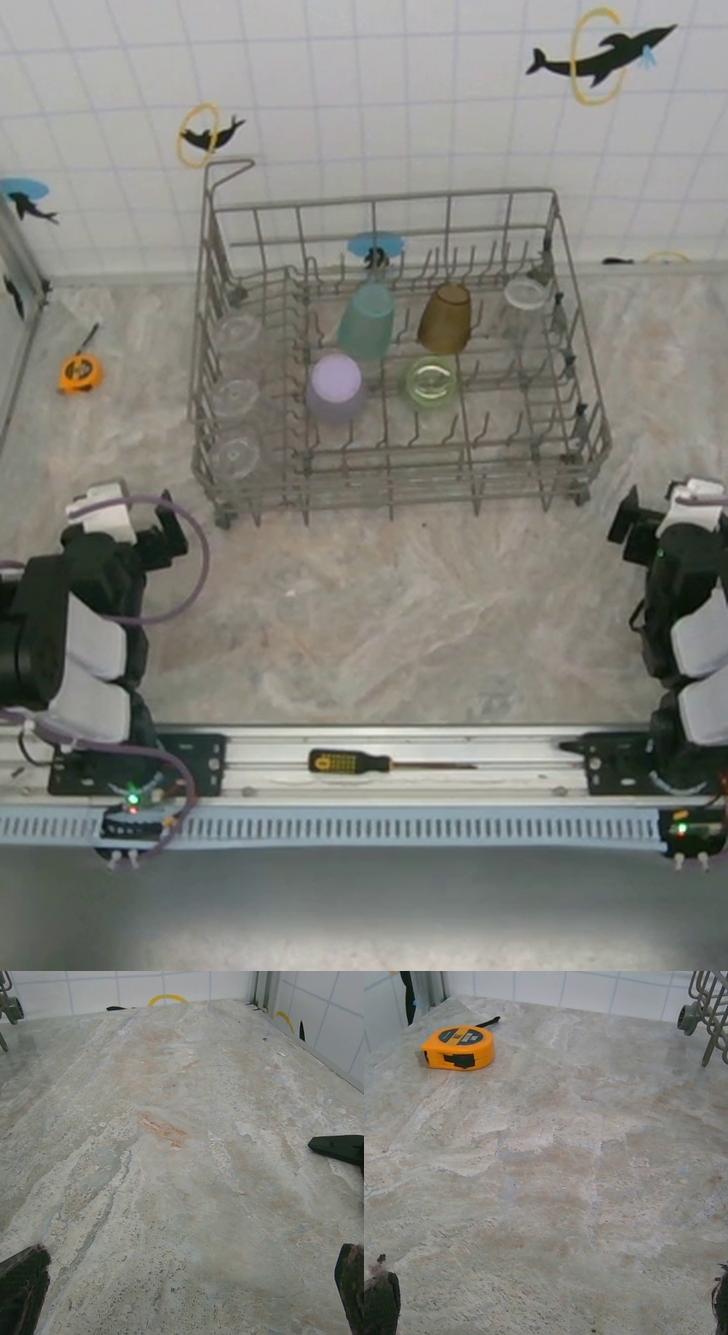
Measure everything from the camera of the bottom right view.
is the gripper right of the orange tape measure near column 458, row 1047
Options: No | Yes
Yes
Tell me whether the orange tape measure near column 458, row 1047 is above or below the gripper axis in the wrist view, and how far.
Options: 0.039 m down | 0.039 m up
0.039 m up
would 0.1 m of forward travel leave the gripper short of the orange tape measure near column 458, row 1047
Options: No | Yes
Yes
